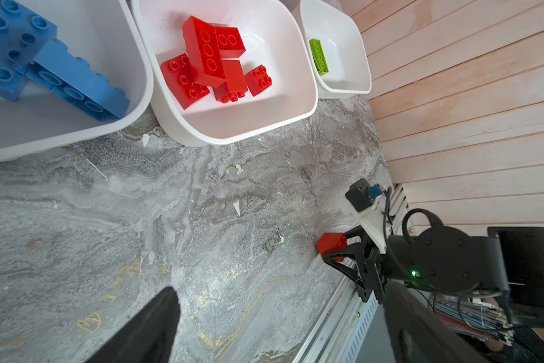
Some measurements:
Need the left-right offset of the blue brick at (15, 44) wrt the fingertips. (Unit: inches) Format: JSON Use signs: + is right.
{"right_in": -7.7}
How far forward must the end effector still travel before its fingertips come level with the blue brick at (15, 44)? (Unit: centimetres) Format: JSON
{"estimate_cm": 12.6}
